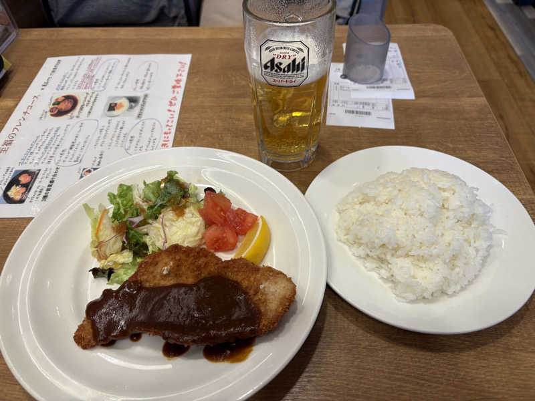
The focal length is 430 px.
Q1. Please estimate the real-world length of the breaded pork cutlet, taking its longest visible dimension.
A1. 6.4 in.

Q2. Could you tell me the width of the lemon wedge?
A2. 0.9 in.

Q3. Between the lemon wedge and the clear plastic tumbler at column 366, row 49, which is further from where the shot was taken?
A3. The clear plastic tumbler.

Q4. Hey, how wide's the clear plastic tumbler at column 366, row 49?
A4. 2.1 in.

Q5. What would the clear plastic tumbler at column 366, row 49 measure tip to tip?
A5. 3.5 in.

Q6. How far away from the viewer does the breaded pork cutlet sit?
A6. 13.5 in.

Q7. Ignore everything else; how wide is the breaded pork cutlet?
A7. 3.0 in.

